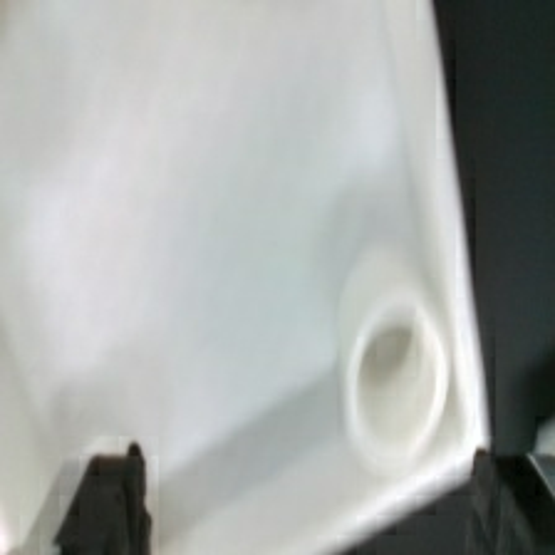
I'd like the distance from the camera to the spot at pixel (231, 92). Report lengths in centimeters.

Roughly 19.3 cm from the viewpoint.

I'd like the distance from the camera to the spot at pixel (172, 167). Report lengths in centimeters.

Roughly 19.9 cm from the viewpoint.

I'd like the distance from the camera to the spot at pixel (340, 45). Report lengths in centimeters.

Roughly 19.0 cm from the viewpoint.

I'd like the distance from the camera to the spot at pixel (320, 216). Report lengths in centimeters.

Roughly 20.4 cm from the viewpoint.

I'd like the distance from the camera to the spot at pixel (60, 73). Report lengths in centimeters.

Roughly 19.1 cm from the viewpoint.

